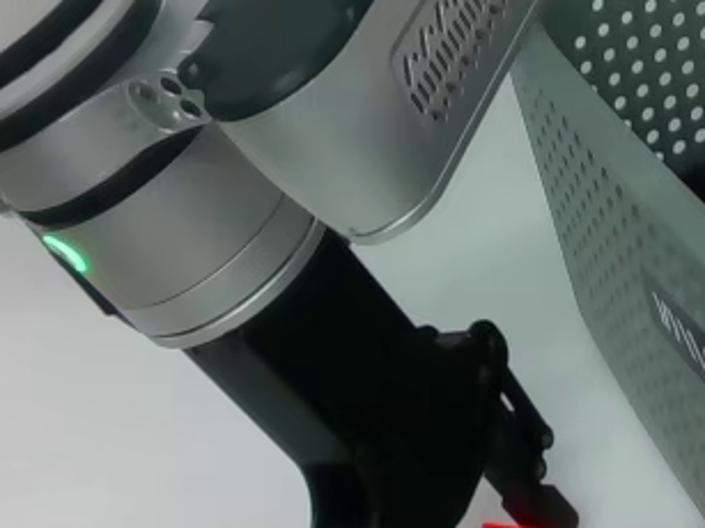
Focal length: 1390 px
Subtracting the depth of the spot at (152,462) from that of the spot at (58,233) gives -22.9 cm.
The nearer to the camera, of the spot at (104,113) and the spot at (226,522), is the spot at (104,113).
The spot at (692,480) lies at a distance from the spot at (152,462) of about 20.9 cm.
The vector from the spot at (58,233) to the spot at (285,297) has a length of 5.1 cm.
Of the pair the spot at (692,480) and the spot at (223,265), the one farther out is the spot at (692,480).
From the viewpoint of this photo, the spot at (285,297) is 31.4 cm away.
